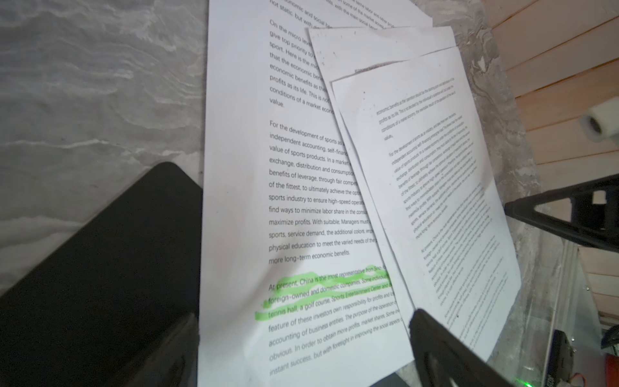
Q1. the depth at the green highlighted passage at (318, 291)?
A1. 0.134 meters

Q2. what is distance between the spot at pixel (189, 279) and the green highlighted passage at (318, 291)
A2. 0.073 meters

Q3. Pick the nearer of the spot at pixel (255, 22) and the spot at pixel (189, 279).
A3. the spot at pixel (189, 279)

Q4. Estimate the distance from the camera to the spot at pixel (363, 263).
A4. 0.155 meters

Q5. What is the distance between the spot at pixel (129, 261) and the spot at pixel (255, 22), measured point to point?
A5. 0.132 meters

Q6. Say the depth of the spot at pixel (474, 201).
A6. 0.245 meters

